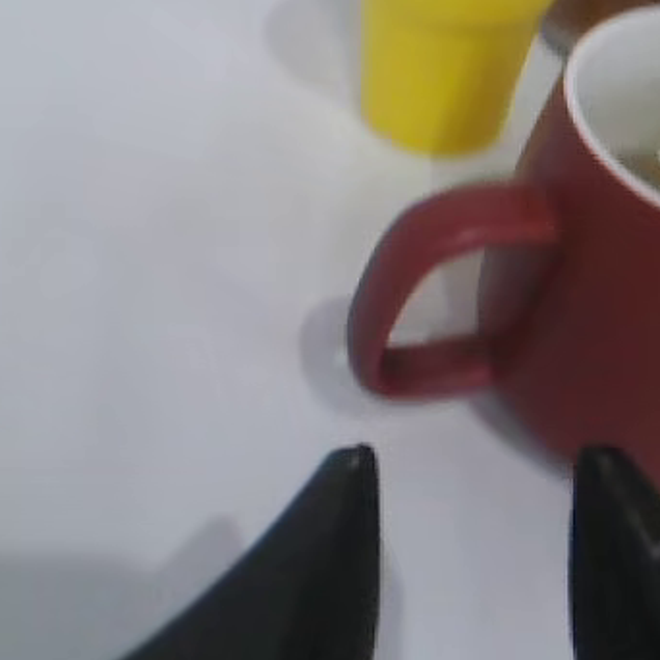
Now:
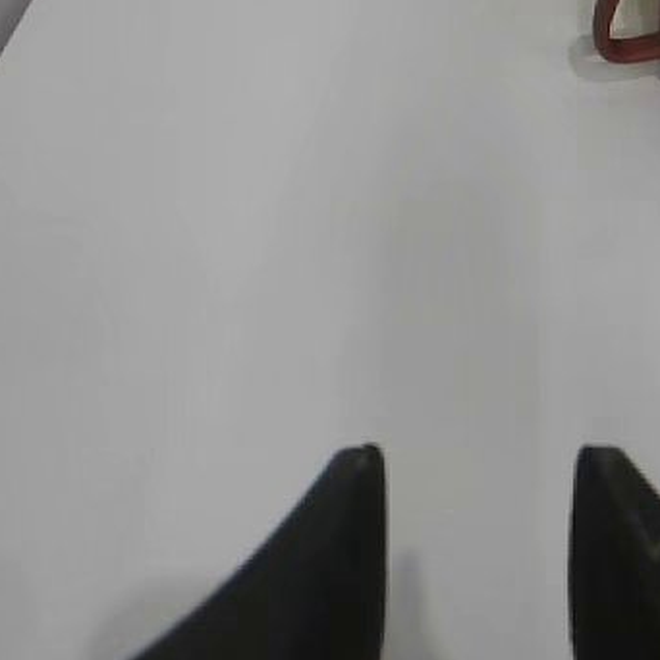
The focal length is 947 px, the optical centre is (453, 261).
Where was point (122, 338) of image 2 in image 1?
out of view
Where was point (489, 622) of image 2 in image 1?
out of view
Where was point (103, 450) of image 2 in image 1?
out of view
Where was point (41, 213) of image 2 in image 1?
out of view
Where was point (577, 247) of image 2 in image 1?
out of view
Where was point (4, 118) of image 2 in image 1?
out of view
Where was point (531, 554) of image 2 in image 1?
out of view
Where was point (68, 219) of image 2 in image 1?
out of view
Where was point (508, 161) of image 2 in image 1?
out of view
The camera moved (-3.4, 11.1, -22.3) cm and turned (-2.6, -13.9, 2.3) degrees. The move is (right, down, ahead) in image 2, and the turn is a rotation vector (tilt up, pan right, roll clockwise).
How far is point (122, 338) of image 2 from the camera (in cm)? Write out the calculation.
In image 1: out of view, so can't triangulate
Depth ≈ 36.0 cm
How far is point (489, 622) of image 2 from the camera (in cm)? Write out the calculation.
In image 1: out of view, so can't triangulate
Depth ≈ 28.0 cm
